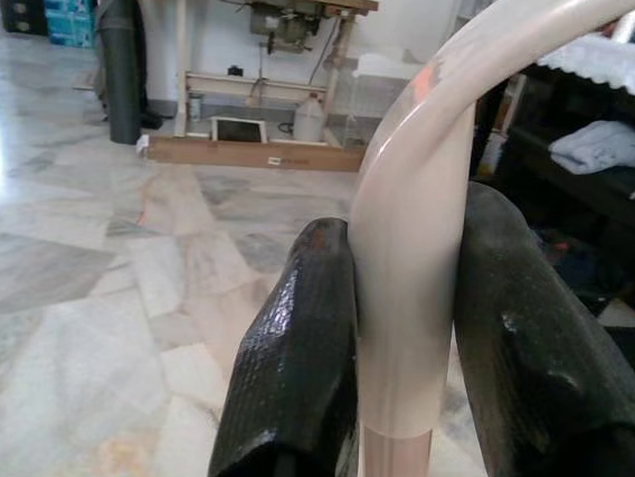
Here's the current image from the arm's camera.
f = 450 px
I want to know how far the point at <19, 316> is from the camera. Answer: 39.8 in
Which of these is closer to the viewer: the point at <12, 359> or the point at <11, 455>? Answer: the point at <11, 455>
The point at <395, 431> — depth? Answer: 4.1 in
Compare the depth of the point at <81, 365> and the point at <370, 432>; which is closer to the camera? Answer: the point at <370, 432>
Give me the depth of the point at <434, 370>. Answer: 3.8 in
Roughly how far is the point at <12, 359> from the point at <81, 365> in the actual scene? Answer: 5.0 in
